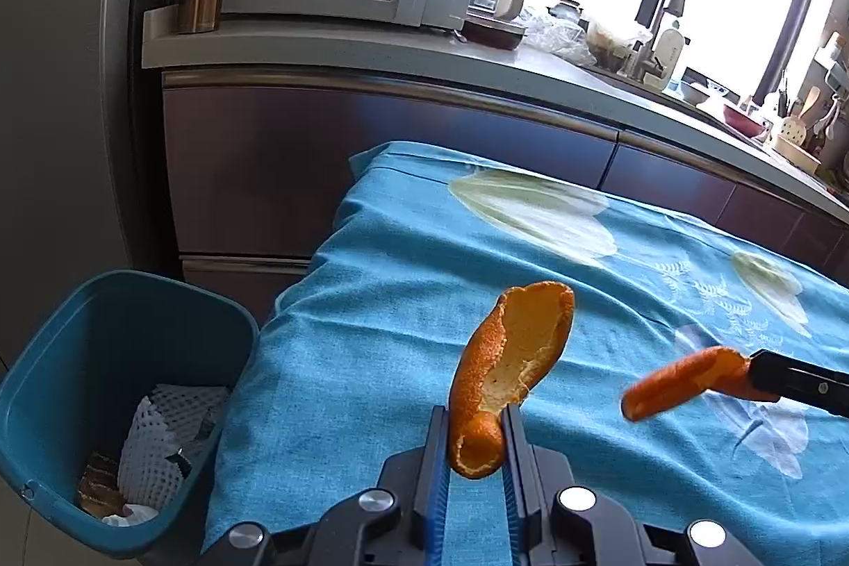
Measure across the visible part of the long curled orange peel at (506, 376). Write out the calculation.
Real span: about 2.4 cm
Edges: (463, 352), (531, 390)
Span in pixels = sqrt((531 - 463)^2 + (390 - 352)^2) = 78 px
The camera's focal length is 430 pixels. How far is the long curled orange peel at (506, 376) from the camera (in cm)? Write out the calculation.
Depth = focal length * real span / span in pixels = 430 * 2.4 / 78 = 13.2 cm
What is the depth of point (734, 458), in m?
0.220
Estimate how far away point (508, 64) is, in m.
0.544
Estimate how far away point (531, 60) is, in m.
0.660
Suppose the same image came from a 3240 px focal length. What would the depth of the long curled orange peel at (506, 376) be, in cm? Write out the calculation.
Depth = focal length * real span / span in pixels = 3240 * 2.4 / 78 = 99.7 cm
